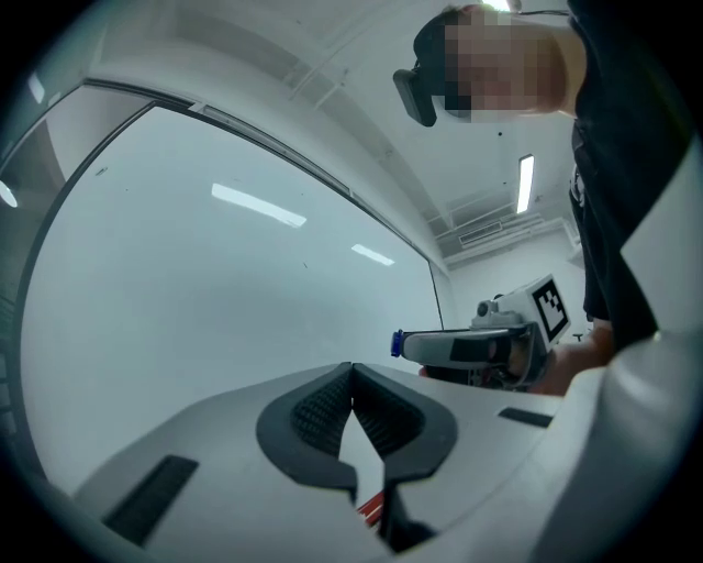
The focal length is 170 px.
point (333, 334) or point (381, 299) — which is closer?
point (333, 334)

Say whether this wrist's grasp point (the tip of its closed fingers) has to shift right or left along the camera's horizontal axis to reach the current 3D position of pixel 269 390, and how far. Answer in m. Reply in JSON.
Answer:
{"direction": "left", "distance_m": 0.046}

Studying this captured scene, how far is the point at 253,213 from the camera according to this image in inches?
9.45

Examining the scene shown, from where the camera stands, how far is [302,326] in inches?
9.98

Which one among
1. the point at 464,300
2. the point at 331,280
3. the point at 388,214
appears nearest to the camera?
the point at 331,280

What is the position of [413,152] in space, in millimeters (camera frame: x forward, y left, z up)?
(1816, -834, 1733)

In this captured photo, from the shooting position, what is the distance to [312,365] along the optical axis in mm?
242

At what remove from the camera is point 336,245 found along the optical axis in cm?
36.7

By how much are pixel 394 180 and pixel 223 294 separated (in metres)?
2.831

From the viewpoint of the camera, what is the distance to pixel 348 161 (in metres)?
1.372

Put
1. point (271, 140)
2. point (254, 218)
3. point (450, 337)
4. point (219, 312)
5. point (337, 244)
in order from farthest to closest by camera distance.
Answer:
point (271, 140) > point (337, 244) > point (254, 218) > point (219, 312) > point (450, 337)

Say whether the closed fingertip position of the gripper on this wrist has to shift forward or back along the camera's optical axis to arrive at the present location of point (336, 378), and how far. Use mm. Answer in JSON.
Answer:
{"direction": "back", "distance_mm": 22}

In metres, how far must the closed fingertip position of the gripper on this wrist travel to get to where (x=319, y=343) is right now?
0.175

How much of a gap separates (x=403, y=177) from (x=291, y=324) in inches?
110.15

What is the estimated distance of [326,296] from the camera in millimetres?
306

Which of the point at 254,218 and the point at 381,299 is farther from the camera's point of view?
the point at 381,299

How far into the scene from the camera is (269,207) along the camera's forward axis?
0.266m

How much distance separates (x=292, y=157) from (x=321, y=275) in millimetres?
995

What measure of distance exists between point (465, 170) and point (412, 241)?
1.568 meters

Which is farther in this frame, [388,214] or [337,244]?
[388,214]

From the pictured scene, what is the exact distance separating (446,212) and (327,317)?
3512 mm

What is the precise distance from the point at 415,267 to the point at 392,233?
0.665 feet

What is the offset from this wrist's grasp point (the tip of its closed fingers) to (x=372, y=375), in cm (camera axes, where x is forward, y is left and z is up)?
(-1.9, -0.5, -0.3)

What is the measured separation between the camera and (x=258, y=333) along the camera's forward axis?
202mm

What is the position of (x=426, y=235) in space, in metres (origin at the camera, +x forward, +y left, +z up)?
(2.850, -1.392, 0.841)

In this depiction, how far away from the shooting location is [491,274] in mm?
3130

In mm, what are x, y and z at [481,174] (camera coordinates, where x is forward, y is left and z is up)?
(2019, -2137, 1759)
